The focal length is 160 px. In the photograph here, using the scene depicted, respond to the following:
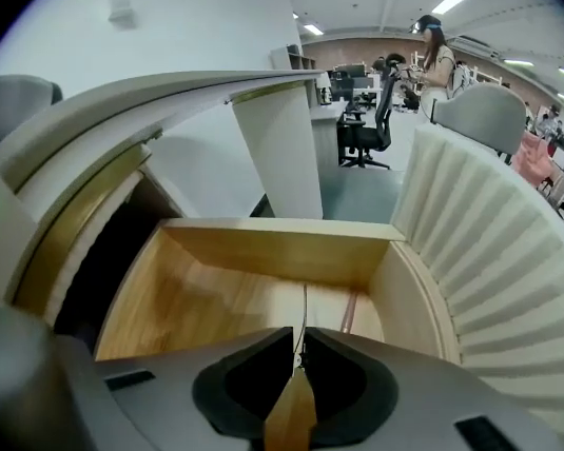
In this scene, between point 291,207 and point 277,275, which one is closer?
point 277,275

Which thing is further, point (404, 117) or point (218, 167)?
point (404, 117)

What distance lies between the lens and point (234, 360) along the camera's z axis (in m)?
0.060

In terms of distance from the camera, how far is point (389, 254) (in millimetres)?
97

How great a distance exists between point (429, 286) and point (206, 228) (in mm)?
181

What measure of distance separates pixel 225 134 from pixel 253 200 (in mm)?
448

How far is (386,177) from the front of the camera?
3.729ft

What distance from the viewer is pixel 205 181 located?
2.407 ft

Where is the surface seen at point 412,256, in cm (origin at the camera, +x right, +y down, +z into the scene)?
(7.8, 1.7, 7.6)

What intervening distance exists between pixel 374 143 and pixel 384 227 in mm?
1610

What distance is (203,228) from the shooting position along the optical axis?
154mm

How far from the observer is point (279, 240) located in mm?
133

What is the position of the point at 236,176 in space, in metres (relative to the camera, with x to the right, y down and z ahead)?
(-0.264, -0.286, 0.923)

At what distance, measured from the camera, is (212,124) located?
694 millimetres

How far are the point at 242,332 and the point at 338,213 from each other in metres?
0.938

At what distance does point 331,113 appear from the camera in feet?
4.009

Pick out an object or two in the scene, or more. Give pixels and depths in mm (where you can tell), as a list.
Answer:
- pink stick [349, 312]
- thin dark stick [305, 307]
- open drawer [273, 249]: 146 mm

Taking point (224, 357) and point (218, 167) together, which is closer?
point (224, 357)
